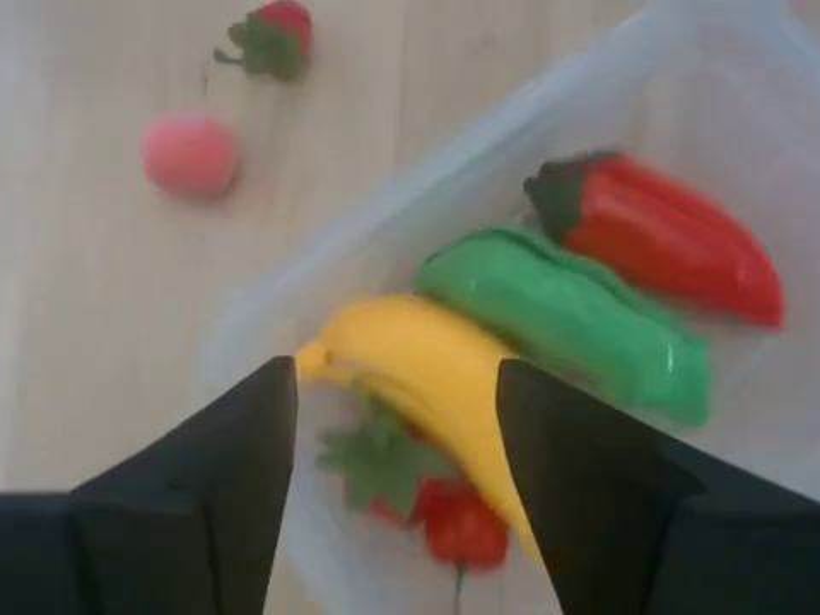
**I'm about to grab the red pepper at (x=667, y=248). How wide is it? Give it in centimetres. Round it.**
Looks like 3 cm.

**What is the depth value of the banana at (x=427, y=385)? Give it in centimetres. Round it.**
It's 16 cm away.

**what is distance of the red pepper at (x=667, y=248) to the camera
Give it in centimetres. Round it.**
15 cm, roughly.

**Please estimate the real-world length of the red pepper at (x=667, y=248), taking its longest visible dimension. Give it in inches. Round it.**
Best guess, 3 in.

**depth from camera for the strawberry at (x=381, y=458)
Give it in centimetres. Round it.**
The strawberry at (x=381, y=458) sits about 16 cm away.

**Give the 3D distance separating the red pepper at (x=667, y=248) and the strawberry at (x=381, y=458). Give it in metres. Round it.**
About 0.10 m, straight-line.

